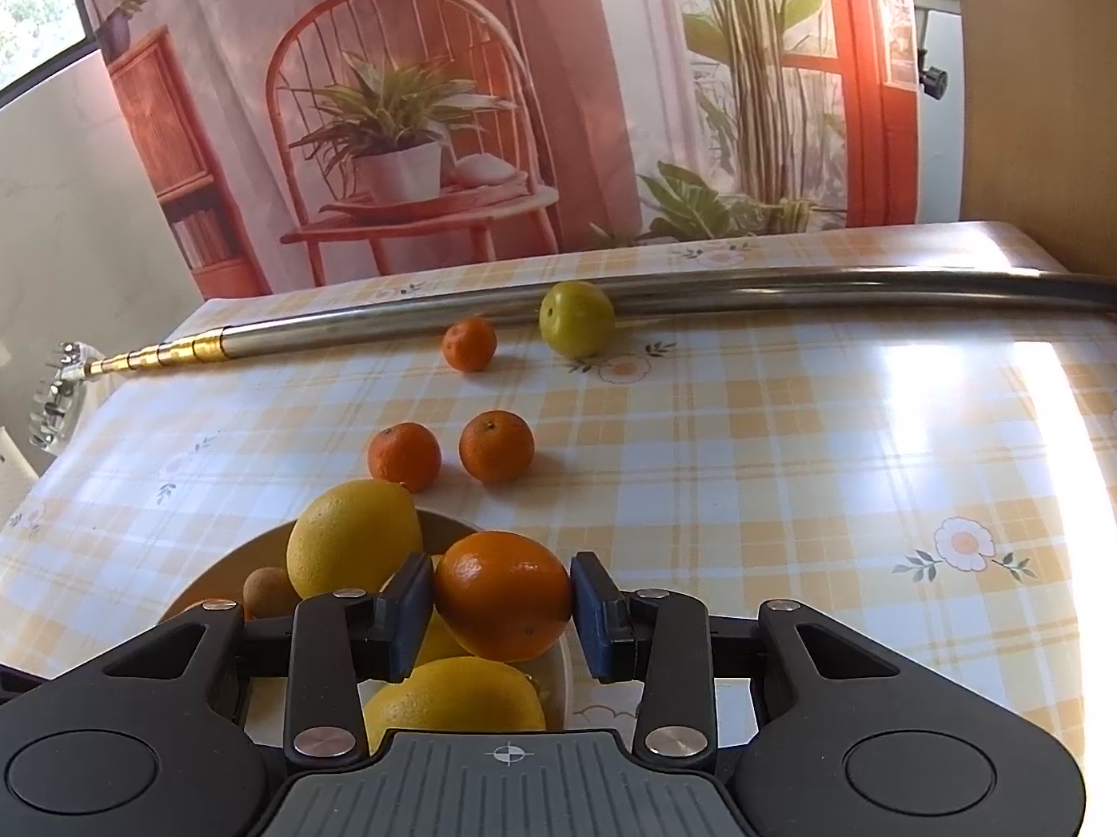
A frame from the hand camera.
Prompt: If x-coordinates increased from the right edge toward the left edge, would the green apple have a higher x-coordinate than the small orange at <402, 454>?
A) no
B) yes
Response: A)

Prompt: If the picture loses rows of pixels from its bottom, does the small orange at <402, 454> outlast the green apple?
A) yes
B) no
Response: B)

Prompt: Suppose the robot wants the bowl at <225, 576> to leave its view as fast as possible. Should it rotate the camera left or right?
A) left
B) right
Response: B)

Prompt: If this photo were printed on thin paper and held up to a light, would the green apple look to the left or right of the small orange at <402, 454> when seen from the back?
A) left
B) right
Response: A)

